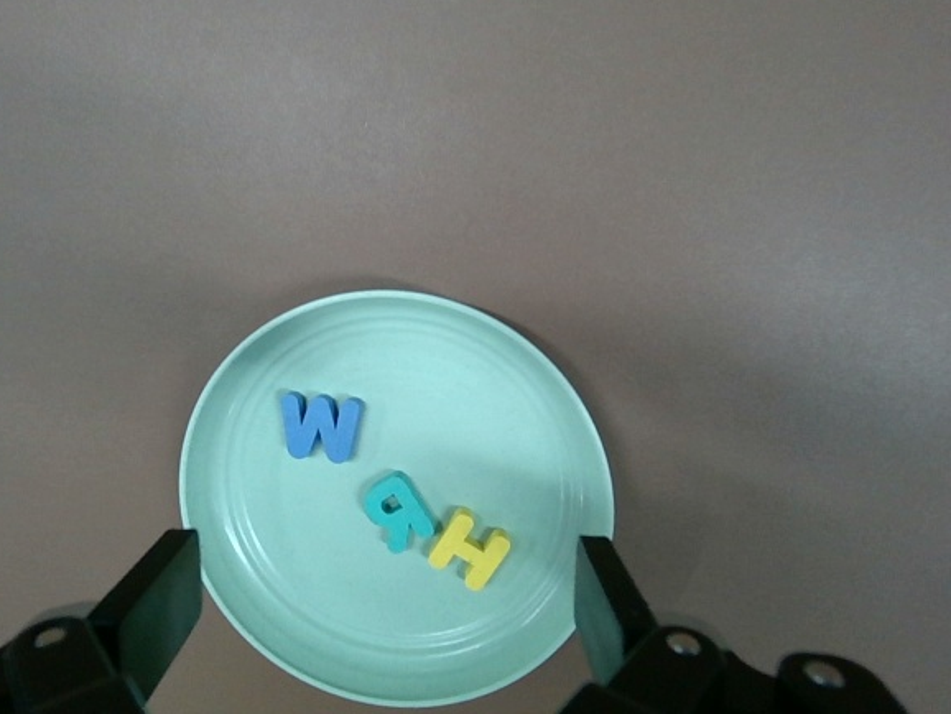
Are the gripper fingertips closer than 30 centimetres to the mint green plate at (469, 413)?
Yes.
Quick one: fingertip distance to the blue letter at (313, 421)?
14.8 centimetres.
